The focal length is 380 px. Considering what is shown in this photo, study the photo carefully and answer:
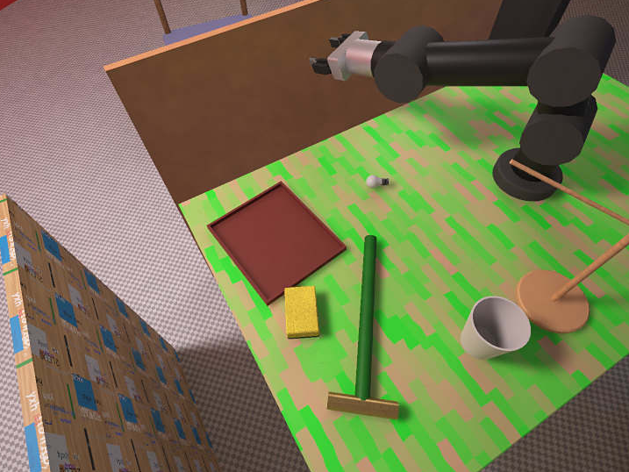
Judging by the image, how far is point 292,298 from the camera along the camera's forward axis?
0.688m

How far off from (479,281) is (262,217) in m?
0.458

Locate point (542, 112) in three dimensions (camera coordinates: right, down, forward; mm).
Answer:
(423, -229, 714)

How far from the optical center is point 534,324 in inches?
27.05

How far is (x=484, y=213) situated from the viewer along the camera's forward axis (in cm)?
82.4

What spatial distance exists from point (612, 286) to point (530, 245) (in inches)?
6.03

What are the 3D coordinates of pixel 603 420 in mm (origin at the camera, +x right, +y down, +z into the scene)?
(929, 597, 1257)

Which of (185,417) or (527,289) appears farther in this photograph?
(185,417)

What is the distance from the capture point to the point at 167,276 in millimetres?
1558

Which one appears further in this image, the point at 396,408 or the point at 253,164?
the point at 253,164

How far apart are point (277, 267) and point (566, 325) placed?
20.75 inches

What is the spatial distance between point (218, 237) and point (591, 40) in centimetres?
73.0

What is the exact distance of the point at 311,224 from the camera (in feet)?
2.664

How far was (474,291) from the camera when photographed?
0.726m

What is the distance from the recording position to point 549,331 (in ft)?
2.226

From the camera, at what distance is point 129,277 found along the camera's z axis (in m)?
1.558

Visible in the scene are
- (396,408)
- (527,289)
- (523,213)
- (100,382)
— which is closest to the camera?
(396,408)

